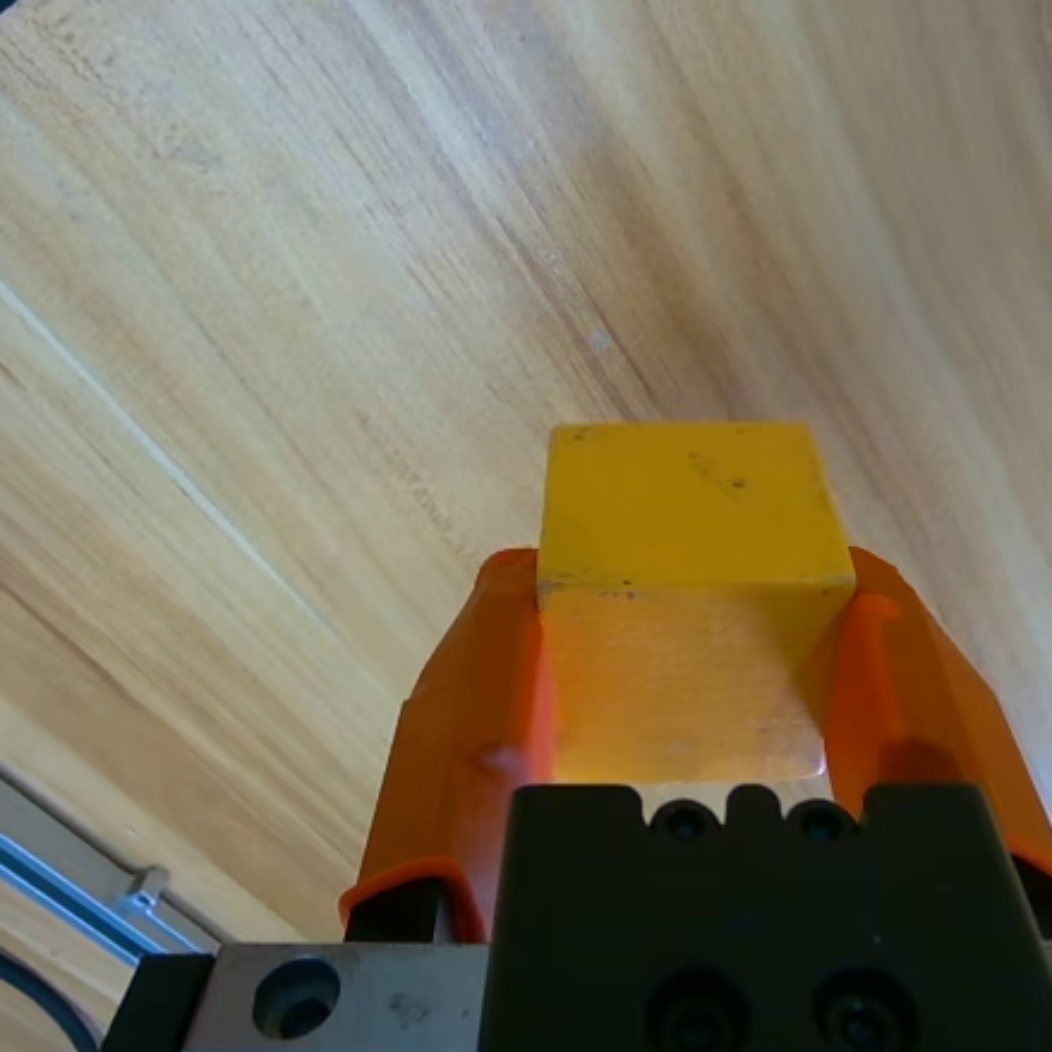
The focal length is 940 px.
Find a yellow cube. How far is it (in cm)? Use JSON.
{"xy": [698, 573], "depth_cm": 12.1}
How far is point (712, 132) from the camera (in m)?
0.18
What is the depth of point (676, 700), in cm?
13.3
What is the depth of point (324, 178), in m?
0.18
